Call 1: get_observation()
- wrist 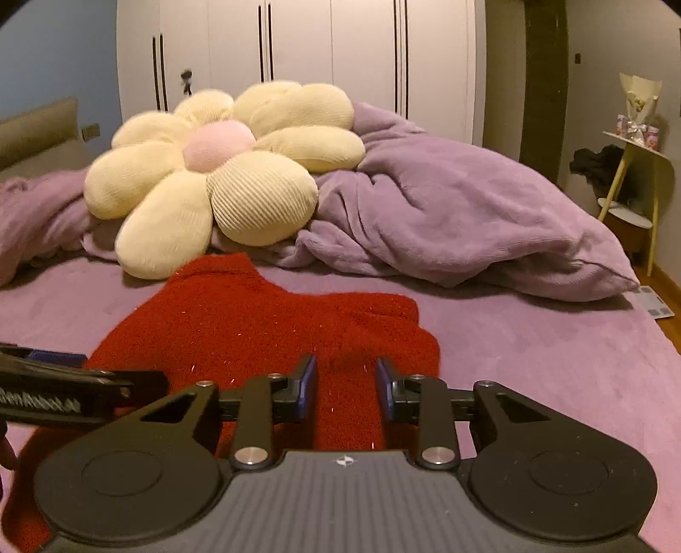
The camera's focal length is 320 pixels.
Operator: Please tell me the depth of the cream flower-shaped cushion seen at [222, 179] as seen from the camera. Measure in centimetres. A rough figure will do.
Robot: Around 42 cm.
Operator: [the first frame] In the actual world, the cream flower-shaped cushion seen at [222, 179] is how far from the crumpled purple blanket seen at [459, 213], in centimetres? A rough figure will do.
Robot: It comes to 33 cm.
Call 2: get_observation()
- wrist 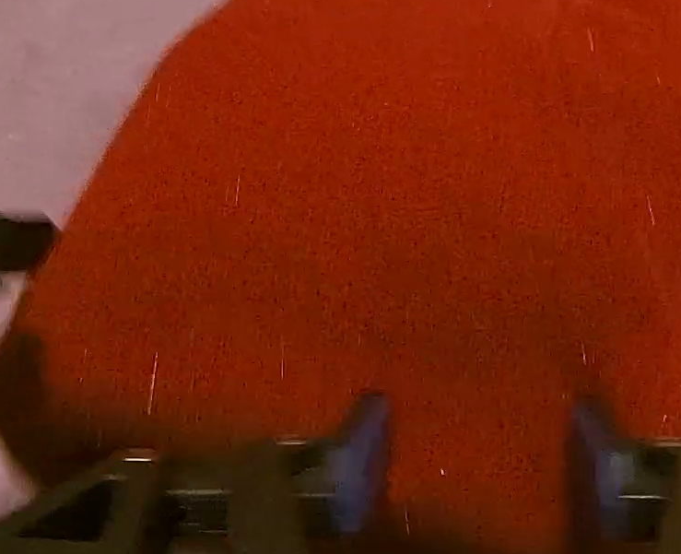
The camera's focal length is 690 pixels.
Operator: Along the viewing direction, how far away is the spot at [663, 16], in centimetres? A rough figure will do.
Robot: Around 22 cm.
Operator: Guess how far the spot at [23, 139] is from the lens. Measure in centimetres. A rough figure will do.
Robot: Around 43 cm.
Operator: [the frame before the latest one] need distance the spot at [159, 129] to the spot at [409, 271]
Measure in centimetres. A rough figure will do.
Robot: Estimated: 55 cm.
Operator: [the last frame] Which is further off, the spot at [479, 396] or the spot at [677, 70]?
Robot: The spot at [677, 70] is further away.
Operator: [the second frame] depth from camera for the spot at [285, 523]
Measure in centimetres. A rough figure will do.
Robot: 8 cm.
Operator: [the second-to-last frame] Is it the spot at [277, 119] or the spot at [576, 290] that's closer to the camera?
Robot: Should be the spot at [576, 290].
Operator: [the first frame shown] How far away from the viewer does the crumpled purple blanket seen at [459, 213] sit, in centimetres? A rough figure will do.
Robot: Close to 33 cm.
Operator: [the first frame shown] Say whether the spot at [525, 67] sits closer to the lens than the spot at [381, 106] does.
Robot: No
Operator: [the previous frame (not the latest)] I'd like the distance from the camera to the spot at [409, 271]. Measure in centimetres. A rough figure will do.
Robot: Approximately 35 cm.
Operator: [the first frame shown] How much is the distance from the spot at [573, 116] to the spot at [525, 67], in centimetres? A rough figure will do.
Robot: About 118 cm apart.
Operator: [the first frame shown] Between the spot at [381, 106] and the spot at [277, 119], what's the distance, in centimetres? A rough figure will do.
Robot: They're about 143 cm apart.
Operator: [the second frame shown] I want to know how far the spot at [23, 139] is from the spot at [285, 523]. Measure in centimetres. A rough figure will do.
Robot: Looks like 43 cm.
